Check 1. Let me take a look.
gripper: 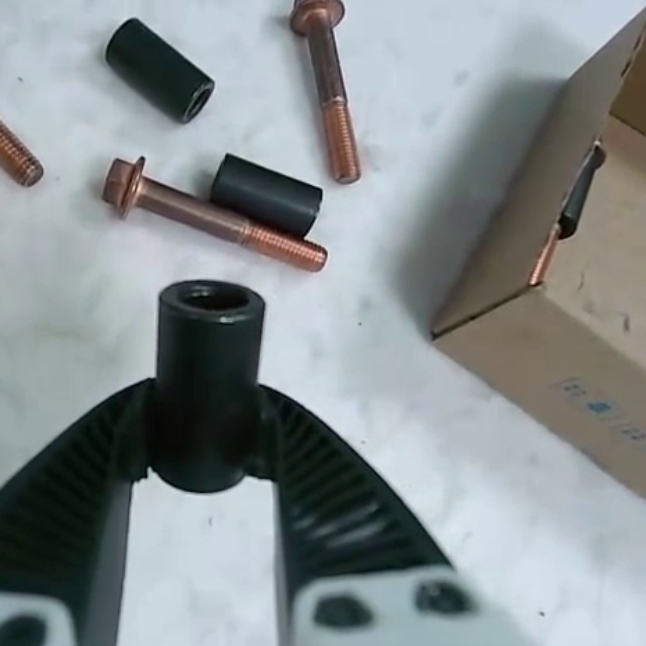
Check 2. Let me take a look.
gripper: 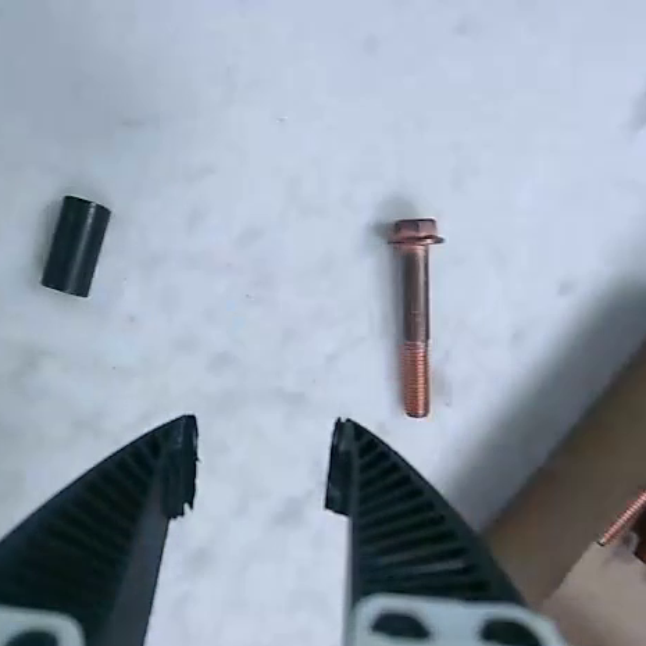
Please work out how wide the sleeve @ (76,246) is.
0.016 meters
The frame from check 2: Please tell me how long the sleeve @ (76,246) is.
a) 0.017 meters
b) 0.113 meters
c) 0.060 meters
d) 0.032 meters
d
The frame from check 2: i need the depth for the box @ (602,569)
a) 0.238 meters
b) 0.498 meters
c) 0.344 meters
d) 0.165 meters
a
